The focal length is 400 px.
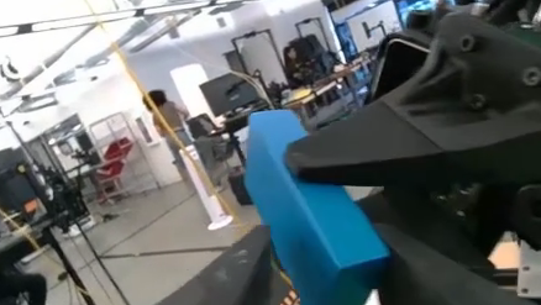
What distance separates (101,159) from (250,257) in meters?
5.888

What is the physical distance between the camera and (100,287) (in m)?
3.575

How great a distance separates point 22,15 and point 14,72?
744mm

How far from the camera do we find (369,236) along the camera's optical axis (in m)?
0.092

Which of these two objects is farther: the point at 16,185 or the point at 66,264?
the point at 66,264

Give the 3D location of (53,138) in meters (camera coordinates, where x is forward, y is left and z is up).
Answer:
(5.259, 2.796, 0.170)

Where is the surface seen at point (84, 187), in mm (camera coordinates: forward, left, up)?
(5471, 2516, -474)

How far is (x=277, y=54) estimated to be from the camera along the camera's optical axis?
555.3 cm

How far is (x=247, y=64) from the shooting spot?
546.9 centimetres

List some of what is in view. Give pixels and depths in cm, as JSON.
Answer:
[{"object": "block", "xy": [310, 227], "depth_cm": 9.4}]

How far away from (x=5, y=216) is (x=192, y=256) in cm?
178.3

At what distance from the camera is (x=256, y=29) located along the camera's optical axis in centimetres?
577.7

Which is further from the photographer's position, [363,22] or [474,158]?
[363,22]

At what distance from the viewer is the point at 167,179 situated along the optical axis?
224.15 inches

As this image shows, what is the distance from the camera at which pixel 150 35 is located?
5.509 m

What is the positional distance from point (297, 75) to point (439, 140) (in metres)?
5.668

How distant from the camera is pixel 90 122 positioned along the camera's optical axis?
17.992ft

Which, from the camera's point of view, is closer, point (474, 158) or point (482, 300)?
point (482, 300)
